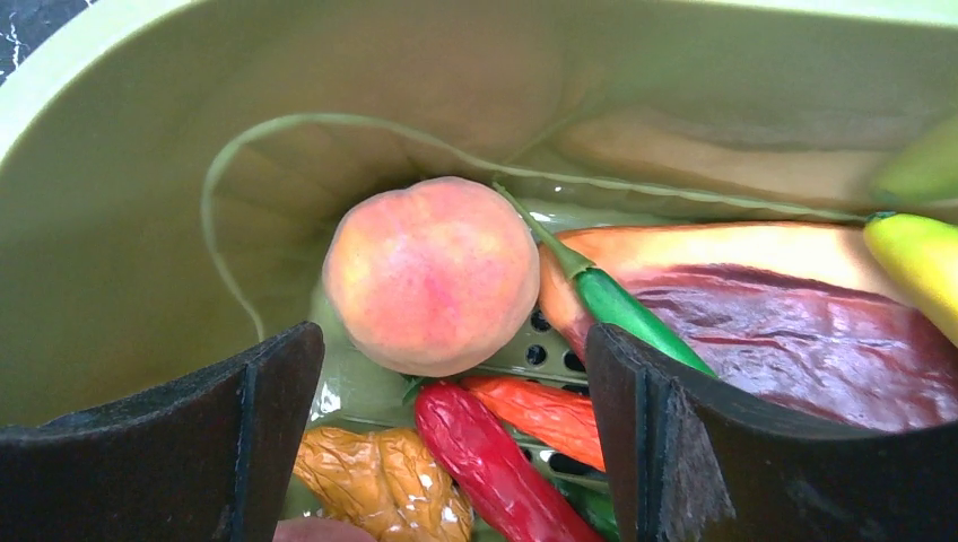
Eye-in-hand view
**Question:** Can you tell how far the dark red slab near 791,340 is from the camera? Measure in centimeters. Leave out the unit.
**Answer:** 18.0

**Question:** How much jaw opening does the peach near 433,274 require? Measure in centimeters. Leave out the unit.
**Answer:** 6.9

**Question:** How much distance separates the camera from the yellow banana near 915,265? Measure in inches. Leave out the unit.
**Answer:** 6.0

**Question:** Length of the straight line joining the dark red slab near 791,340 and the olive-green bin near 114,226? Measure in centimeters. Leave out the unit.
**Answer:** 21.0

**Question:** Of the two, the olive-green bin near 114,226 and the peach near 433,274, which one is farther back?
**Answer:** peach

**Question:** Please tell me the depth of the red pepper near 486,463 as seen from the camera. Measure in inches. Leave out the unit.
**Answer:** 7.5

